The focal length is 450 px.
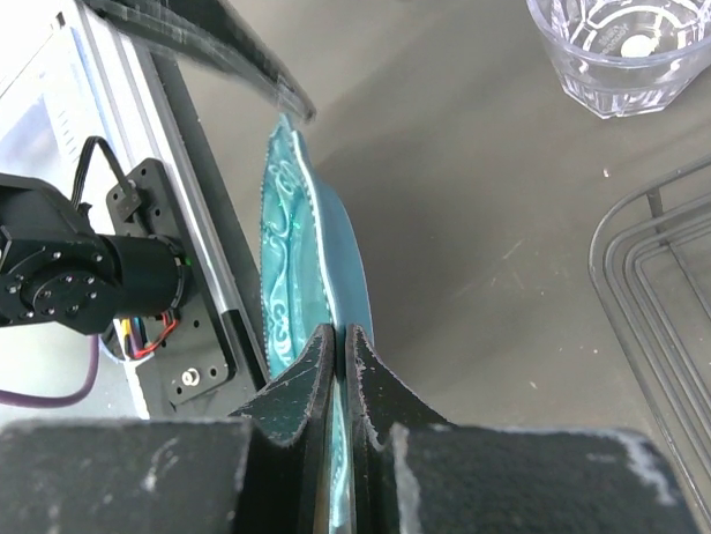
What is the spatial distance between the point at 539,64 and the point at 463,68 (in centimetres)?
4.3

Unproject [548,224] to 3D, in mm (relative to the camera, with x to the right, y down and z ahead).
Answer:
(106, -23, 248)

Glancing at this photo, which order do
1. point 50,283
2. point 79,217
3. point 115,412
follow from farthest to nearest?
point 115,412 > point 79,217 > point 50,283

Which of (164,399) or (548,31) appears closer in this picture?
(548,31)

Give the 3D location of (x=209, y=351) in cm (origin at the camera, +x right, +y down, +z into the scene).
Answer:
(-11.2, 6.5, 34.4)

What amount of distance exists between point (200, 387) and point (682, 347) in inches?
12.32

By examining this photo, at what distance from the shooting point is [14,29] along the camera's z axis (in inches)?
17.95

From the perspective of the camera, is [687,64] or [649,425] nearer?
[687,64]

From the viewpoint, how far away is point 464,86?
271mm

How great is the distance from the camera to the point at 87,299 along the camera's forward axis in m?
0.279

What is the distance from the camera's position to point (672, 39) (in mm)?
220

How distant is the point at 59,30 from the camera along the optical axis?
1.485 feet

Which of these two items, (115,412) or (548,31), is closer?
(548,31)

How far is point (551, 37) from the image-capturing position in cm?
16.7

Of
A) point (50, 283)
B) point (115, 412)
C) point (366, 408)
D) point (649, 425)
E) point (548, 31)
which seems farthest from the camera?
point (115, 412)

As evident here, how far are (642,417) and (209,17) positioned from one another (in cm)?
25.7

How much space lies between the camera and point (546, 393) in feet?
0.808

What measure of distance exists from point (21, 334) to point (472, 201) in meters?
0.495

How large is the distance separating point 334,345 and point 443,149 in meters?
0.187

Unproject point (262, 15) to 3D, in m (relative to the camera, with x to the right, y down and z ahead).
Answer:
(-0.071, -0.191, 0.343)

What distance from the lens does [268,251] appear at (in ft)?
0.930

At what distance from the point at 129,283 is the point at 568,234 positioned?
0.282 m

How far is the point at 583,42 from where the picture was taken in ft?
0.778
